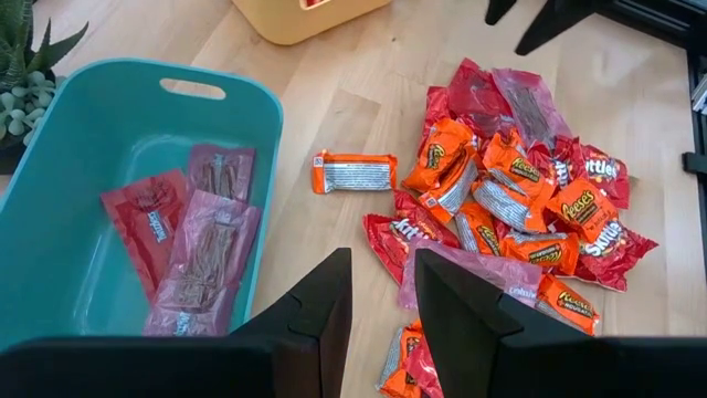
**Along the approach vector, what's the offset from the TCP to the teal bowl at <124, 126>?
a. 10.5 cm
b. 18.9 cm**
b.

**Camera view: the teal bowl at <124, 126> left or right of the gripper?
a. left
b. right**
a.

